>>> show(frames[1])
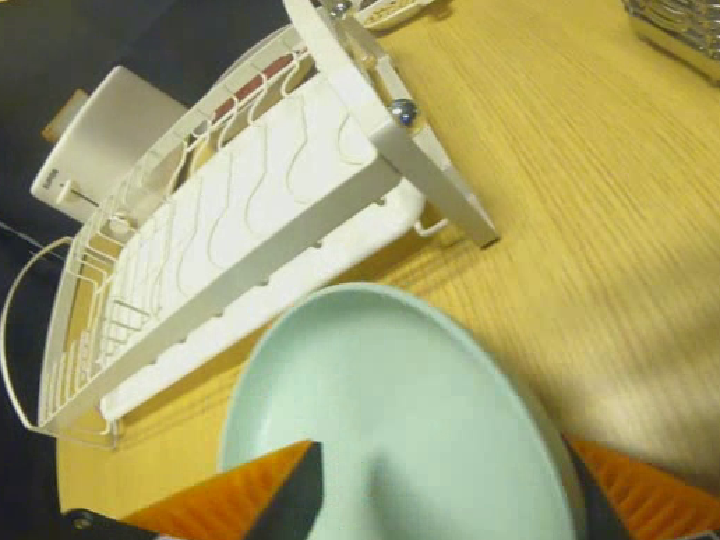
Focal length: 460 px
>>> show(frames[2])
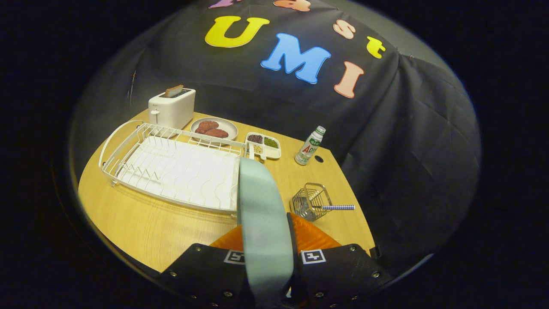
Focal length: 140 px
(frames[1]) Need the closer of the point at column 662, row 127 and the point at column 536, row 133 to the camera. The point at column 662, row 127.
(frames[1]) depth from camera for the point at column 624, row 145 193 mm.
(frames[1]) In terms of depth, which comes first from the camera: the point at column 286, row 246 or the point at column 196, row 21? The point at column 286, row 246.
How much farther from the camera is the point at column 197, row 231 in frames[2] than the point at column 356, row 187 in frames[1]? 76 mm.
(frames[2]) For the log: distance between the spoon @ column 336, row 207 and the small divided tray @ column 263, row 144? 406 mm.
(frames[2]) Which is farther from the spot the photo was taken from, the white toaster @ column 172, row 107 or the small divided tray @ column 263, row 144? The small divided tray.
